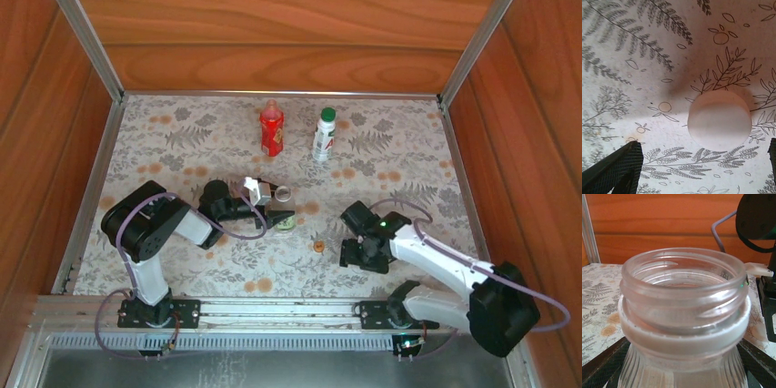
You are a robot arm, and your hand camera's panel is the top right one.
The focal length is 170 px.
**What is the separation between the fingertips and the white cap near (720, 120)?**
Approximately 0.019 m.

